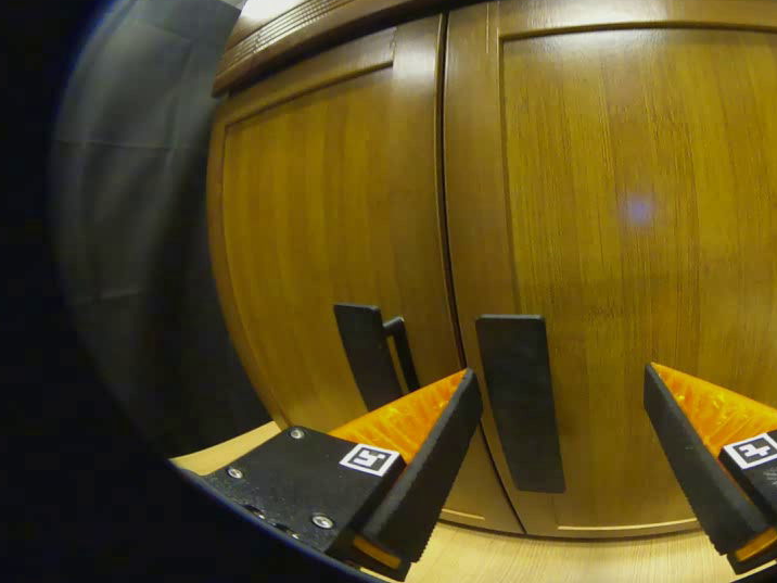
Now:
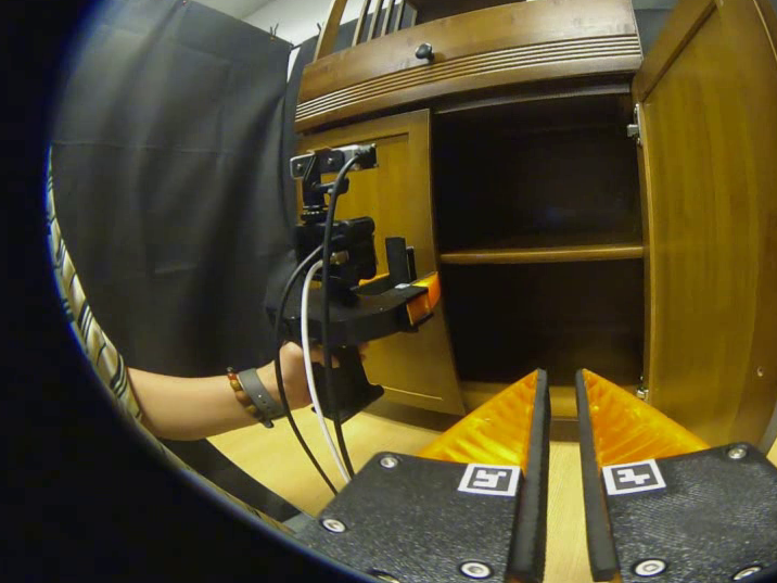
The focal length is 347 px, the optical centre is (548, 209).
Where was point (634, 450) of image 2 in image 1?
on the gripper
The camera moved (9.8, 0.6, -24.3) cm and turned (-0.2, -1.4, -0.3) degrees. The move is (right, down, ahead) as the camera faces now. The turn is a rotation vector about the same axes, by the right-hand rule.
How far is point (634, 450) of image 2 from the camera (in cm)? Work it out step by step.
Same point in image 1: it moves with the camera, so can't triangulate
Estimated depth ~ 7.2 cm
